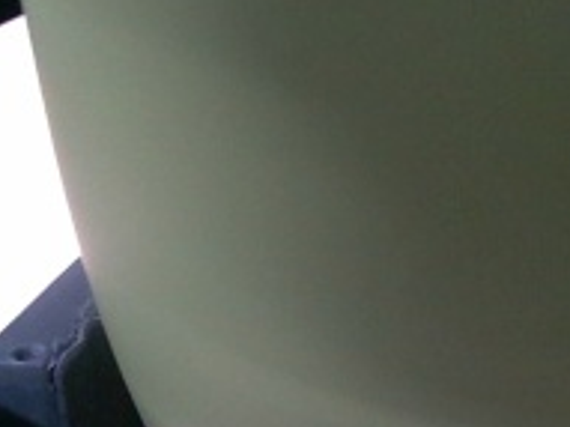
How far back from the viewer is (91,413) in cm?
7.6

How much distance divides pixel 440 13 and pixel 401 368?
27mm

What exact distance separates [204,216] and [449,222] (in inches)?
0.71

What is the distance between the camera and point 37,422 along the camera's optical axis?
0.233ft

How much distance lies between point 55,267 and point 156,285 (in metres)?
0.299

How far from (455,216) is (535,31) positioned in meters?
0.013

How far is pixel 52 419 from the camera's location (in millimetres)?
71

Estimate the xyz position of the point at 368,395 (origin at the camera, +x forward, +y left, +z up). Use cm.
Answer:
(5.3, -0.7, -1.5)

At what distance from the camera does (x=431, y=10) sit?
3.6 centimetres

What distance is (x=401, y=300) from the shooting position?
4.7cm

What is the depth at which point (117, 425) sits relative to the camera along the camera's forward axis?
0.266 feet

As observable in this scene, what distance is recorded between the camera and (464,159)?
4.0 cm

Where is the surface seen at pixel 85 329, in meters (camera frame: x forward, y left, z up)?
(0.076, 0.023, -0.013)

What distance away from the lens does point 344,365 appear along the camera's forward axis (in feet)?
0.169

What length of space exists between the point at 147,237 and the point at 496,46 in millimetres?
31

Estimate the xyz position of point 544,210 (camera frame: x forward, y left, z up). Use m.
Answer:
(0.041, -0.017, 0.000)

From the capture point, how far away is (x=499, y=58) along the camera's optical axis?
1.43 inches

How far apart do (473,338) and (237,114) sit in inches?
0.94
